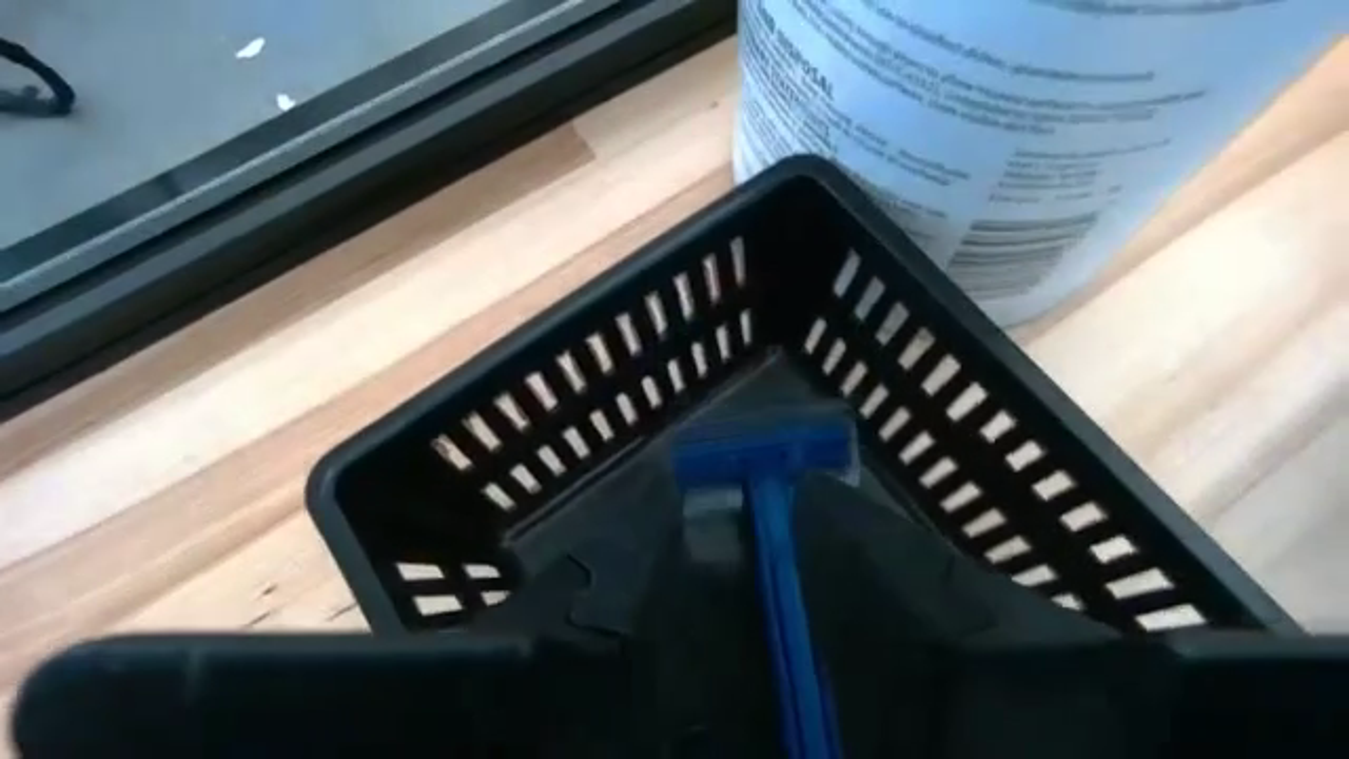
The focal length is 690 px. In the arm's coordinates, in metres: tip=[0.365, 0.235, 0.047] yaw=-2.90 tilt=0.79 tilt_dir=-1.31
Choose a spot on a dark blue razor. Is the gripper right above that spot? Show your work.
Dark blue razor: pixel (770, 551)
Where the gripper would land: (731, 559)
Gap right in the picture ≈ 0.008 m
Gap up in the picture ≈ -0.001 m
Picture right, in the arm's axes = (cos(yaw), sin(yaw)) = (cos(-2.90), sin(-2.90)) = (-0.971, -0.239)
Picture up, in the arm's axes = (-sin(yaw), cos(yaw)) = (0.239, -0.971)
Move = gap right * picture right + gap up * picture up = 0.008 * (-0.971, -0.239) + (-0.001) * (0.239, -0.971) = (-0.008, -0.001) m
Target = tip + move = (0.365, 0.235) + (-0.008, -0.001) = (0.357, 0.234) m
Length of the move = sqrt((-0.008)^2 + (-0.001)^2) = 0.008 m
Lined up (within 0.02 m)? 0.008 < 0.02, so yes
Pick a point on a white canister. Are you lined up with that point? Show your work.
White canister: pixel (1012, 106)
Where the gripper would land: (731, 559)
Gap right in the picture ≈ 0.040 m
Gap up in the picture ≈ 0.051 m
Picture right, in the arm's axes = (cos(yaw), sin(yaw)) = (cos(-2.90), sin(-2.90)) = (-0.971, -0.239)
Picture up, in the arm's axes = (-sin(yaw), cos(yaw)) = (0.239, -0.971)
Move = gap right * picture right + gap up * picture up = 0.040 * (-0.971, -0.239) + 0.051 * (0.239, -0.971) = (-0.027, -0.059) m
Target = tip + move = (0.365, 0.235) + (-0.027, -0.059) = (0.338, 0.176) m
Length of the move = sqrt((-0.027)^2 + (-0.059)^2) = 0.065 m
Lined up (within 0.02 m)? 0.065 >= 0.02, so no
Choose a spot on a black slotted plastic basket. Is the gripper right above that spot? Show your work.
Black slotted plastic basket: pixel (631, 441)
Where the gripper would land: (731, 559)
Gap right in the picture ≈ -0.022 m
Gap up in the picture ≈ 0.027 m
Picture right, in the arm's axes = (cos(yaw), sin(yaw)) = (cos(-2.90), sin(-2.90)) = (-0.971, -0.239)
Picture up, in the arm's axes = (-sin(yaw), cos(yaw)) = (0.239, -0.971)
Move = gap right * picture right + gap up * picture up = -0.022 * (-0.971, -0.239) + 0.027 * (0.239, -0.971) = (0.028, -0.021) m
Target = tip + move = (0.365, 0.235) + (0.028, -0.021) = (0.393, 0.214) m
Length of the move = sqrt(0.028^2 + (-0.021)^2) = 0.035 m
Lined up (within 0.02 m)? 0.035 >= 0.02, so no
